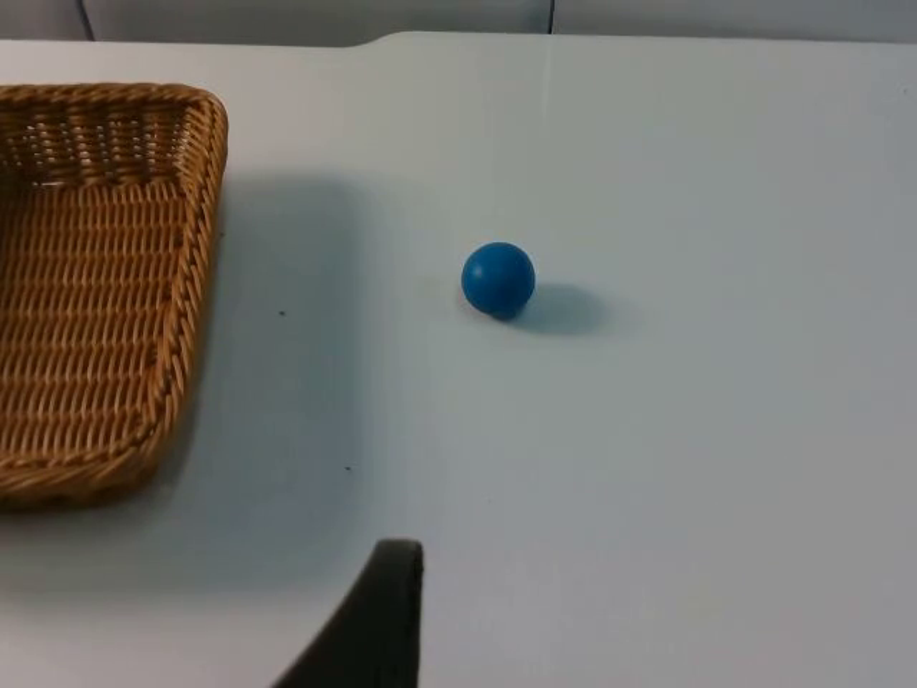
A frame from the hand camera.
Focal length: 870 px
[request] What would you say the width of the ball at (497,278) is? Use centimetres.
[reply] 4.4
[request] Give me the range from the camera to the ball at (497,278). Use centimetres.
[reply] 50.1
